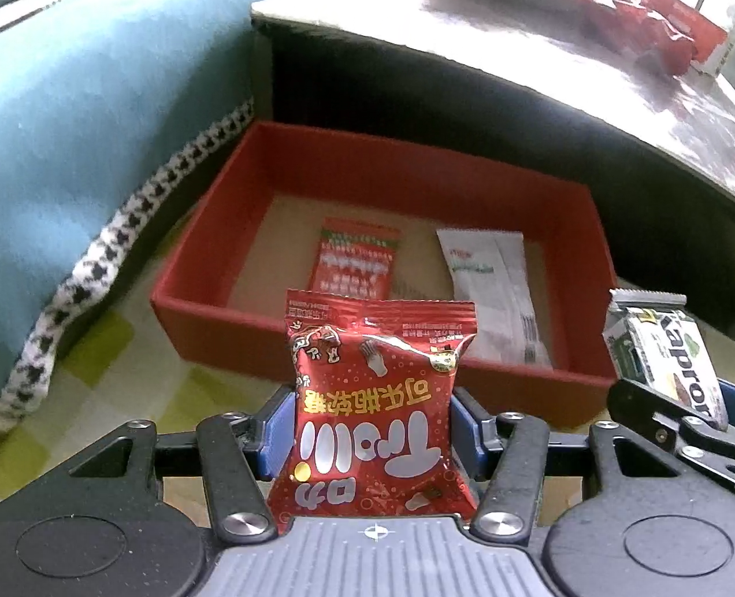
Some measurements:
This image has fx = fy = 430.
viewer distance to the red box near (x=415, y=159) ... 0.320 m
viewer distance to pixel (x=464, y=61) ... 0.265 m
lens-to-pixel (x=372, y=320) distance ... 0.155 m
